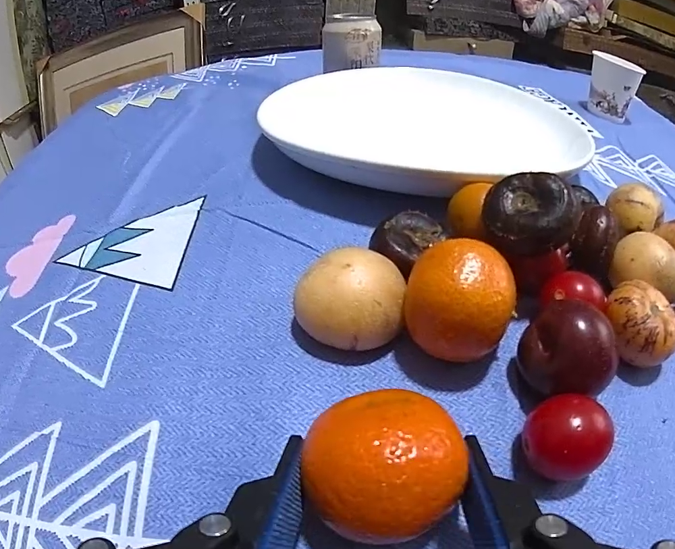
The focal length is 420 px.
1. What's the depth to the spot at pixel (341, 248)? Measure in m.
0.172 m
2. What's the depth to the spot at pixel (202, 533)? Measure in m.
0.068 m
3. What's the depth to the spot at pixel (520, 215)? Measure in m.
0.162 m
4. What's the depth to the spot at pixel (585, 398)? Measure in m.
0.114 m
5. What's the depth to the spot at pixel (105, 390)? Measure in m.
0.158 m
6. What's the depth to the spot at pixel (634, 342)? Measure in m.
0.140 m
